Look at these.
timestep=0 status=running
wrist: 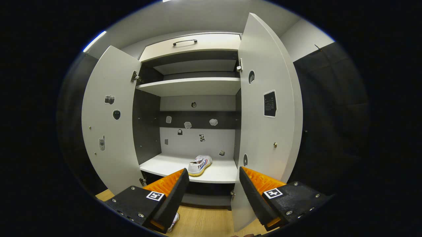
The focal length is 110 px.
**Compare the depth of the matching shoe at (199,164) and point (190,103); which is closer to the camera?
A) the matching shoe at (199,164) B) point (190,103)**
A)

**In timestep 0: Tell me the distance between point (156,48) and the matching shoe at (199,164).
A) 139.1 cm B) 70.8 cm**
B)

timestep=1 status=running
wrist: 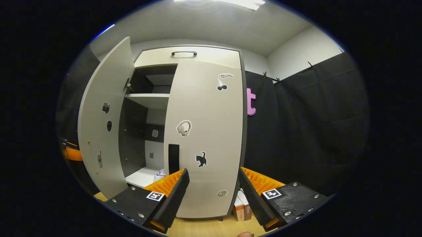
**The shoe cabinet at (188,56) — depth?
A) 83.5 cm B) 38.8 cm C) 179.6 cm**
B)

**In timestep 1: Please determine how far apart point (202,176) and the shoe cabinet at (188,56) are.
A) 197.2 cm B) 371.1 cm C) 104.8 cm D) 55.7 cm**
D)

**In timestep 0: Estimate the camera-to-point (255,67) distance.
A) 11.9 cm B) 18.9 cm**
B)

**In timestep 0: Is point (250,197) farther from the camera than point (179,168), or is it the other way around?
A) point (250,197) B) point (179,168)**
B)

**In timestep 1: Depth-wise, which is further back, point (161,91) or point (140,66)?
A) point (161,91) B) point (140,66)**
A)

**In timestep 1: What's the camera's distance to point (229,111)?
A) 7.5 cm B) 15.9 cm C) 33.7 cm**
C)

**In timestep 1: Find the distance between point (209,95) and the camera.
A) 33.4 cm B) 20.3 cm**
A)

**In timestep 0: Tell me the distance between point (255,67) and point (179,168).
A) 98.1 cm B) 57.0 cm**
B)

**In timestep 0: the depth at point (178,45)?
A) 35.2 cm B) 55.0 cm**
A)

